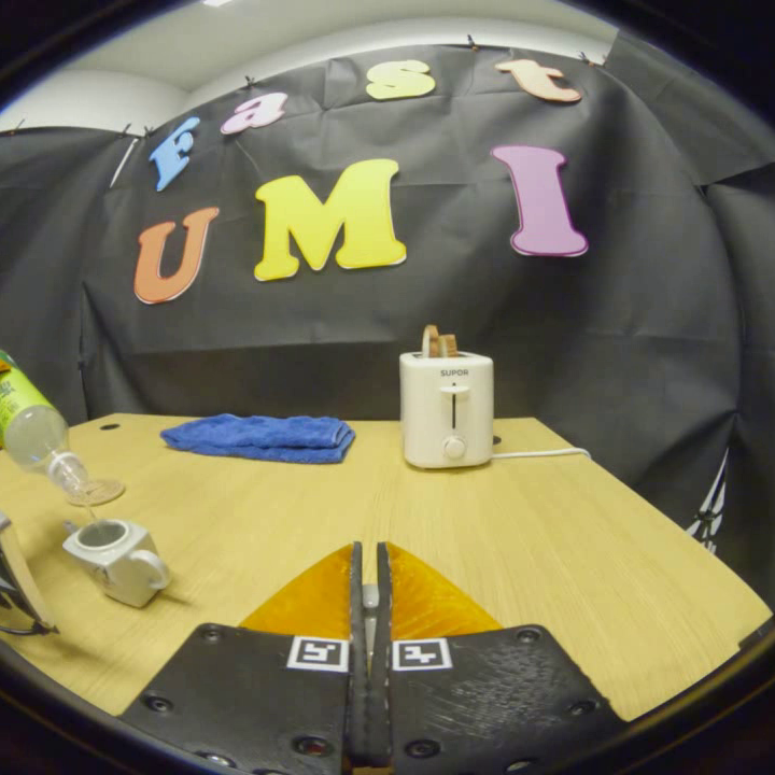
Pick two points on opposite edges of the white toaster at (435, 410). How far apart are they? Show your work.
True span ≈ 12.5 cm
Edges: (400, 410), (493, 410)
Apparent span = 493 - 400 = 93 px
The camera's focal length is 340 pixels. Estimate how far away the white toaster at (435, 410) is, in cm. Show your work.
Distance = focal length · true span / apparent span = 340 · 12.5 / 93 = 45.7 cm
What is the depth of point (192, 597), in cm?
18.7
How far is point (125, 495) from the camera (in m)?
0.348
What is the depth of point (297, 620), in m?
0.078
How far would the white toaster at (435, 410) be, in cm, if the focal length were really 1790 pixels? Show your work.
Distance = focal length · true span / apparent span = 1790 · 12.5 / 93 = 240.6 cm
